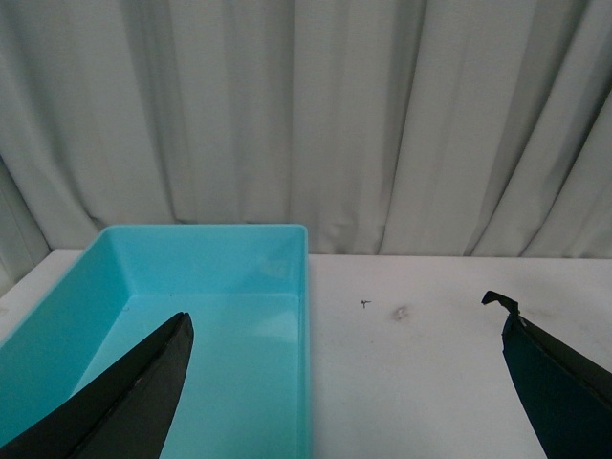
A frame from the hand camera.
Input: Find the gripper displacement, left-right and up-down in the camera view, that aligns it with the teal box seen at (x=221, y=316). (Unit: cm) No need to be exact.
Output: 11 cm to the left, 25 cm down
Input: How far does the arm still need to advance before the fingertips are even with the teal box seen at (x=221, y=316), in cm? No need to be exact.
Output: 27 cm
